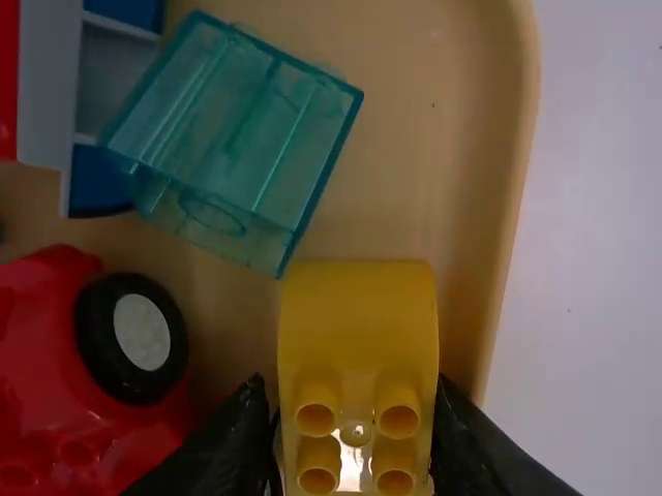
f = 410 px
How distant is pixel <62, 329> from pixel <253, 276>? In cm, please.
3.9
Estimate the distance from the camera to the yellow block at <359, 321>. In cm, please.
7.8
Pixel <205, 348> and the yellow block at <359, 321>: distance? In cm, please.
4.8
